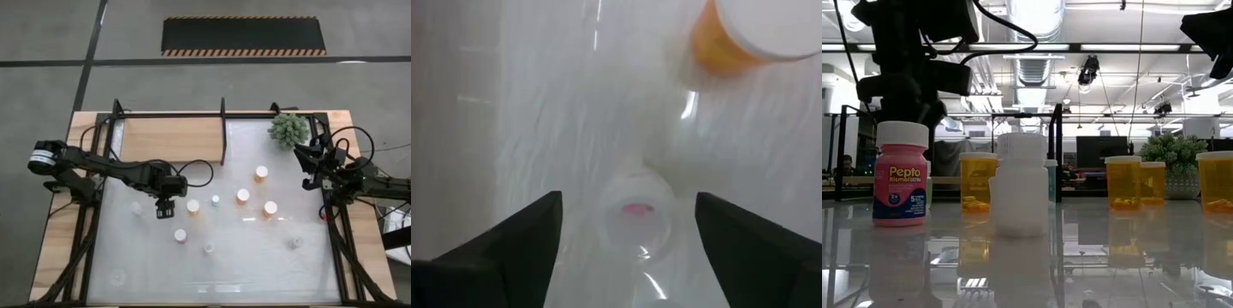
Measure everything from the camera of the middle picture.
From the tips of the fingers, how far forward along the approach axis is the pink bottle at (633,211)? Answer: Something like 6.5 cm.
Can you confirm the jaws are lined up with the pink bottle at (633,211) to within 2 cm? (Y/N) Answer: N
